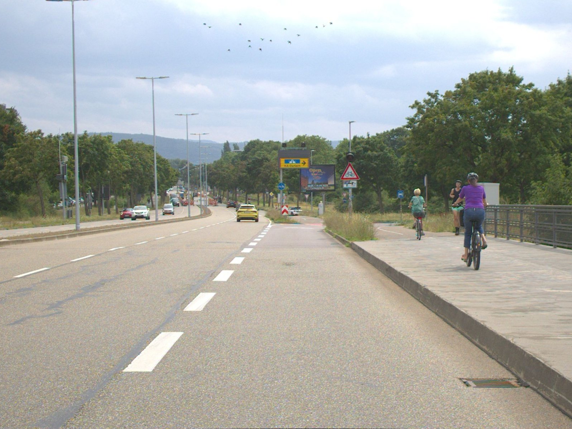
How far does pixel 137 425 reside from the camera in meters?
8.40

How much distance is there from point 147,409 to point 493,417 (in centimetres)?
252

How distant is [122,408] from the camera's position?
9169 mm

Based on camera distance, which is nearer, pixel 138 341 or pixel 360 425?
pixel 360 425

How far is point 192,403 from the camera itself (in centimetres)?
932

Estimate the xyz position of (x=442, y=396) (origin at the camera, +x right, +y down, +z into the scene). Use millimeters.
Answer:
(1248, 1439, 9744)

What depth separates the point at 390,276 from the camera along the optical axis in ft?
77.6

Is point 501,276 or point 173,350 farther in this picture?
point 501,276

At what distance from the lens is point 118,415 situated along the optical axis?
8.76m

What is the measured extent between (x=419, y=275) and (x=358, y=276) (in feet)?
9.52

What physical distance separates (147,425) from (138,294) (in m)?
10.7

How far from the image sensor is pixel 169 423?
8.50m

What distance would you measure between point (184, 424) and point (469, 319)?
6.51 meters

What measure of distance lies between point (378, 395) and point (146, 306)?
25.6 feet

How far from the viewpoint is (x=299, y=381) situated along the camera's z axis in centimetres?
1031

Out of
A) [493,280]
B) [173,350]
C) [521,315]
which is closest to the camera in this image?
[173,350]

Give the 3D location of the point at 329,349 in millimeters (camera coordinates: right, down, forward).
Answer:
(442, 1371, 12557)

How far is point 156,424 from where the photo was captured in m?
8.45

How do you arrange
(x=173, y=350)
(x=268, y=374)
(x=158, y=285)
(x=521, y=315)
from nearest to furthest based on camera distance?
(x=268, y=374) → (x=173, y=350) → (x=521, y=315) → (x=158, y=285)

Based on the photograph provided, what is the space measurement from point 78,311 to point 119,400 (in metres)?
6.82

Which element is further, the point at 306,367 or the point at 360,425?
the point at 306,367

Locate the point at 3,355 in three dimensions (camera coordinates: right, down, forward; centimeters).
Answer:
(-271, 134, 1180)

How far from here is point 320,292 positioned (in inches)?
777
